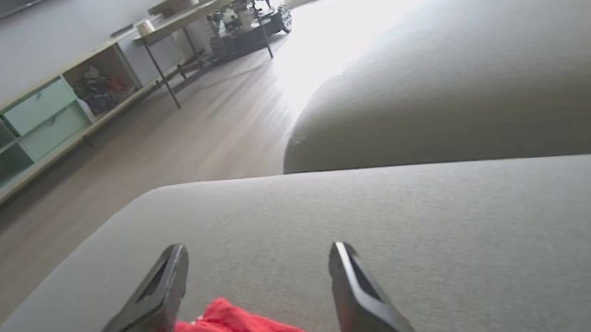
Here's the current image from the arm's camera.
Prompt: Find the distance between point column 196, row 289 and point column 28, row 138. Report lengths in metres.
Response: 2.06

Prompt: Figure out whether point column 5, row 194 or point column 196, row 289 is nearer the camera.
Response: point column 196, row 289

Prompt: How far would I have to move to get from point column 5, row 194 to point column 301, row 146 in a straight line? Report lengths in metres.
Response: 1.91

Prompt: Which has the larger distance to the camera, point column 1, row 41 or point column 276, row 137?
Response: point column 1, row 41

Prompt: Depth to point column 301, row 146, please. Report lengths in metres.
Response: 0.62

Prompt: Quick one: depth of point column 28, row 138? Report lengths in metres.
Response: 1.81

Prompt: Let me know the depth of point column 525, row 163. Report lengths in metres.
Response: 0.30

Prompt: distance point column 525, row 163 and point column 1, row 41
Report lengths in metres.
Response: 2.74

